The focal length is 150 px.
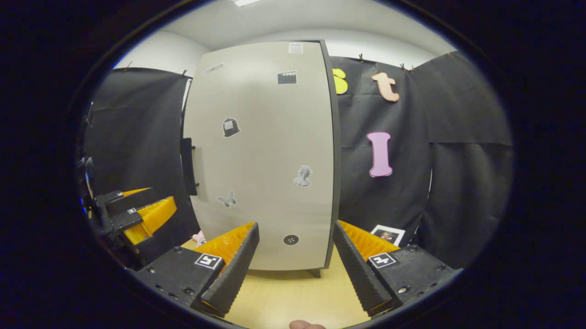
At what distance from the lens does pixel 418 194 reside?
2.056 feet

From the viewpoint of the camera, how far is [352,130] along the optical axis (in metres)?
0.747

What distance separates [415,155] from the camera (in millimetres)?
644

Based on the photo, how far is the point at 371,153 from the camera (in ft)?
2.336

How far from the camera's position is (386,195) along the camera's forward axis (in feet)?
2.211

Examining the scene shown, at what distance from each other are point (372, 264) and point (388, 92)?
107.6 centimetres

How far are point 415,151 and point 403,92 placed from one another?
18.80 inches

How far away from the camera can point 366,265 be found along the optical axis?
70mm

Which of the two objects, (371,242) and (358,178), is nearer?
(371,242)

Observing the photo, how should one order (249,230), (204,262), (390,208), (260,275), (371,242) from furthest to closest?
(390,208), (260,275), (249,230), (371,242), (204,262)

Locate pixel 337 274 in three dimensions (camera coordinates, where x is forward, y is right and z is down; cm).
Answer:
(41.4, 17.1, 47.8)

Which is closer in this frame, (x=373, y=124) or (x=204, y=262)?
(x=204, y=262)

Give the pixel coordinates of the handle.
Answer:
(188,167)

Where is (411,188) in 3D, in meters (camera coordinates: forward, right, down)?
(0.642, 0.679, 0.136)

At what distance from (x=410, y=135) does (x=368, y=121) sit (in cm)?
29.6

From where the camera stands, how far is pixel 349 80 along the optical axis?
77.5 centimetres

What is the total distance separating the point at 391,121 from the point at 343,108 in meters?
0.307

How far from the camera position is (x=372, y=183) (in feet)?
2.283
